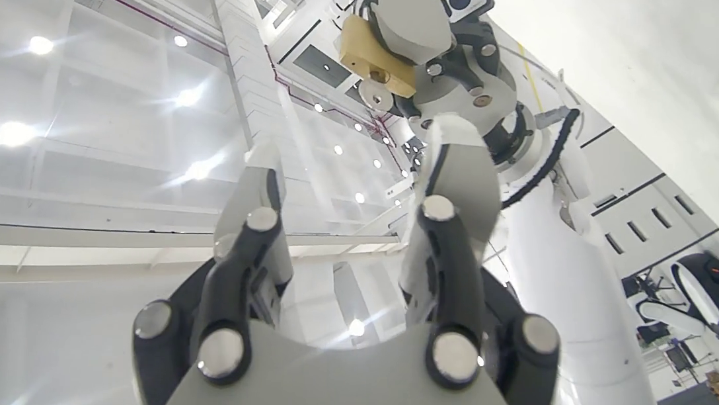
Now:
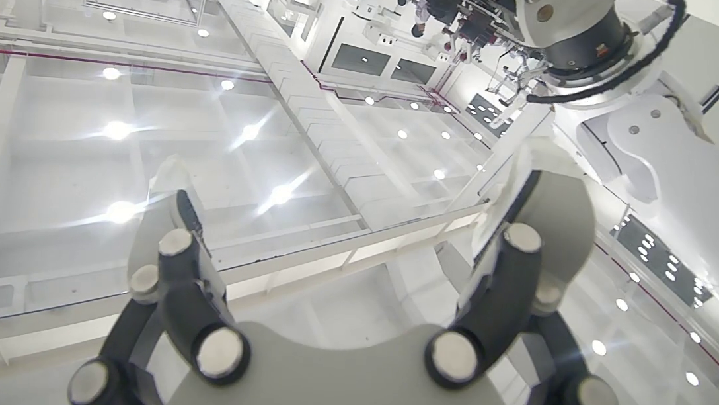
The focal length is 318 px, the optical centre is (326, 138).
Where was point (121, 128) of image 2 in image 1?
[45, 44]
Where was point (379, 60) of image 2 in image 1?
[340, 73]
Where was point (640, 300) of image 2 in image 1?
hidden
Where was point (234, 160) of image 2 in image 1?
[160, 120]
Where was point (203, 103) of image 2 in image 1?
[147, 50]
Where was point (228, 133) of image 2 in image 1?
[164, 90]
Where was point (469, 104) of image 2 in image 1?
[406, 143]
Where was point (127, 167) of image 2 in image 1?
[36, 88]
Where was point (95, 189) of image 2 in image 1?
out of view
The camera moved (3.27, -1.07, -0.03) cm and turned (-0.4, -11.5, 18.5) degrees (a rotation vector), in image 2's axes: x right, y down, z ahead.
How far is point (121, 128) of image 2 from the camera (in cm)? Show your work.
In image 1: (45, 44)
Lens distortion: too large to triangulate
Estimated depth ≈ 364.5 cm
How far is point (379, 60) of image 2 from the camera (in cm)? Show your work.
In image 1: (340, 73)
Lens distortion: small
Without the rotation = (340, 73) rotated by (0.4, 11.5, -18.5) degrees = (382, 58)
Parallax in x = 382 - 379 = 3 px, too small to triangulate
Estimated depth ≈ 612.3 cm
